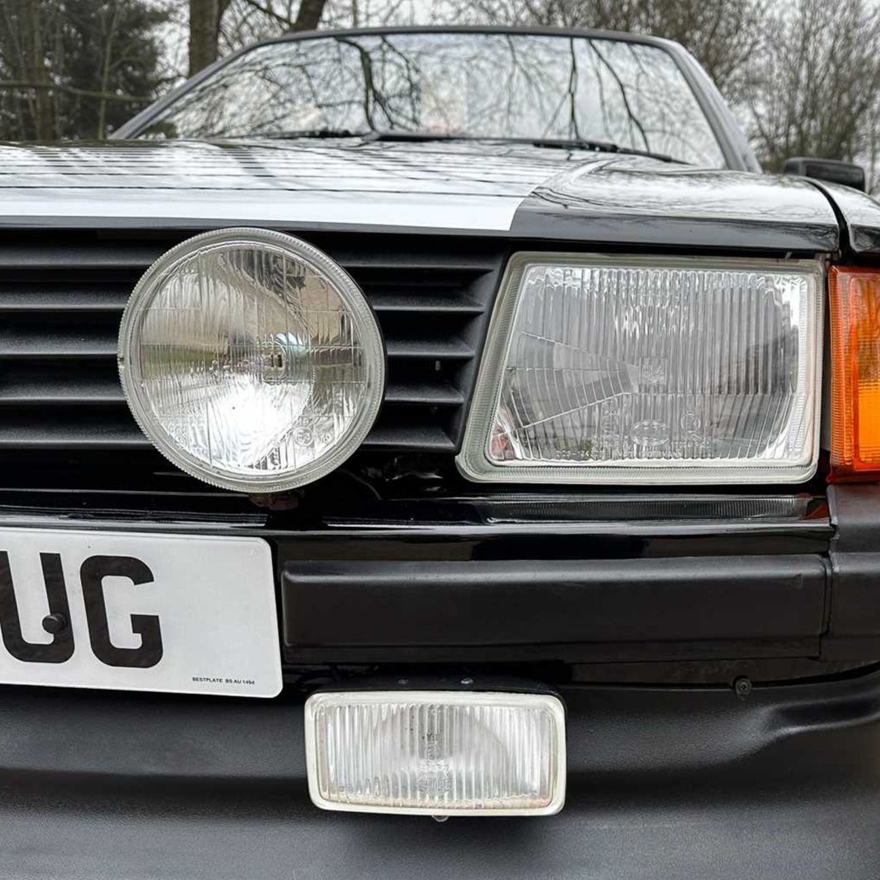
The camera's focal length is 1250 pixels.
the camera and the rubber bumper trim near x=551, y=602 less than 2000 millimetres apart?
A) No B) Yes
B

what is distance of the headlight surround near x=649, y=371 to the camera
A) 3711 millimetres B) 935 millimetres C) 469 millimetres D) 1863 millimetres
B

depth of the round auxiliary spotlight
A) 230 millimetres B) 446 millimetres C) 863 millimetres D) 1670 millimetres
C

